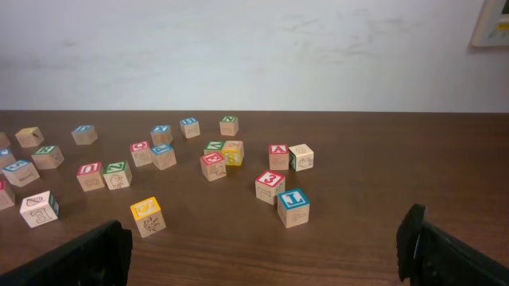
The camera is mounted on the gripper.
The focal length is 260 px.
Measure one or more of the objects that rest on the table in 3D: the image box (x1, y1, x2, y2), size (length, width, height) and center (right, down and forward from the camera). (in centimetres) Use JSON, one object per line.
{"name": "wooden alphabet block", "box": [278, 189, 309, 228], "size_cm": [3.1, 2.8, 3.3], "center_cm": [4.6, 8.2, 31.7]}

